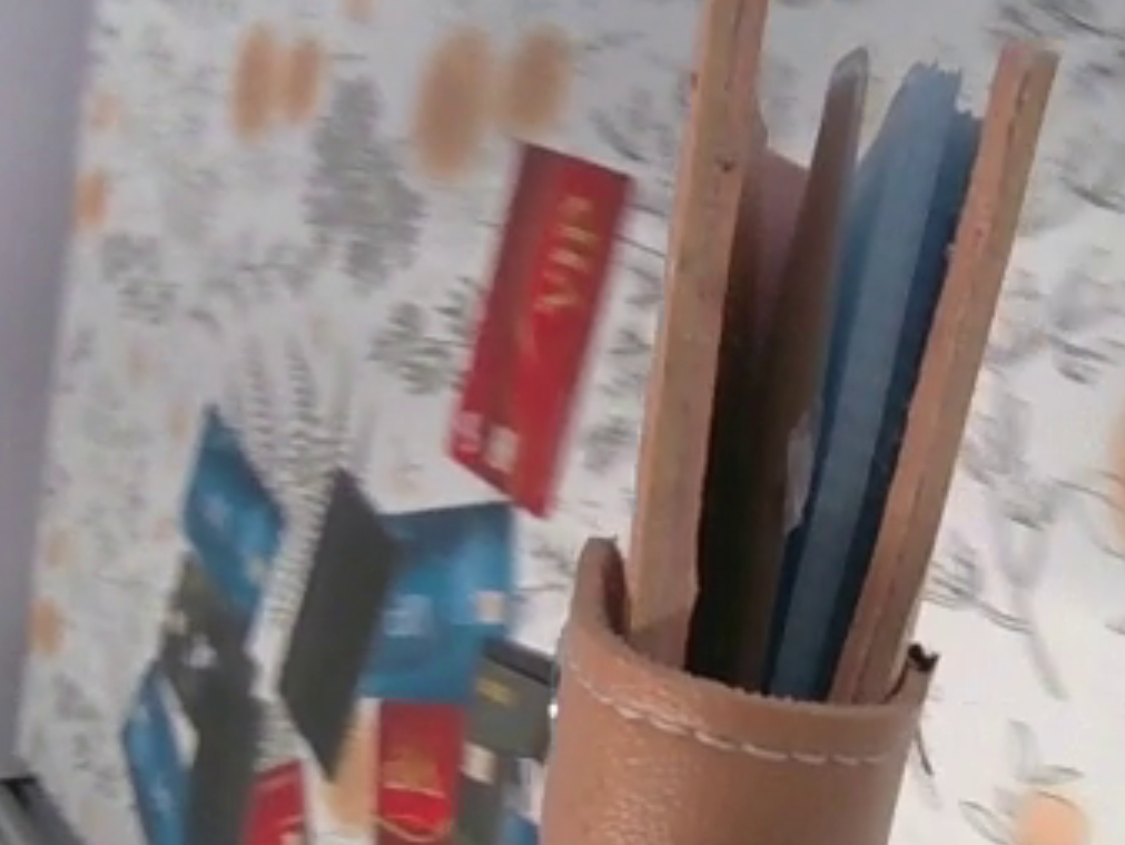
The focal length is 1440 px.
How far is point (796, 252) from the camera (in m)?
0.087
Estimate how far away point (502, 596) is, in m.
0.372
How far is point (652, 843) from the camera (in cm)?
8.6
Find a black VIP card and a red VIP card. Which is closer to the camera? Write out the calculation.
Black VIP card: at (352, 566), depth ≈ 44.0 cm
Red VIP card: at (569, 198), depth ≈ 35.3 cm
Comparison: 35.3 < 44.0
Answer: red VIP card
